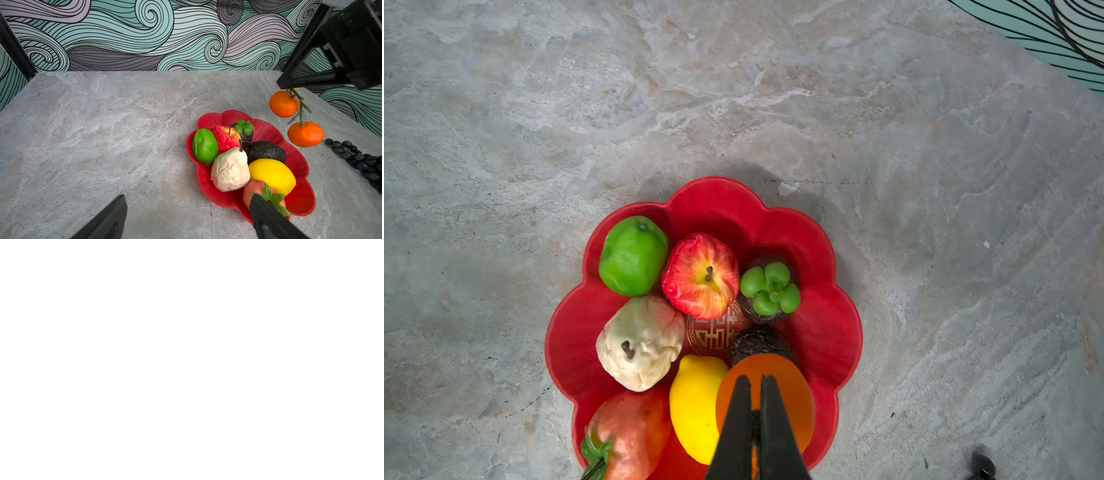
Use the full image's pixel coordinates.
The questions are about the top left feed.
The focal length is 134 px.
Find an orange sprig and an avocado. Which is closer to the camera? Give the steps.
Orange sprig: pixel (284, 104), depth ≈ 20.6 cm
Avocado: pixel (267, 151), depth ≈ 28.6 cm
Depths: 20.6 < 28.6
Answer: orange sprig
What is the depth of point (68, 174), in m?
0.258
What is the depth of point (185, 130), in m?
0.373
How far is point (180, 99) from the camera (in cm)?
47.0
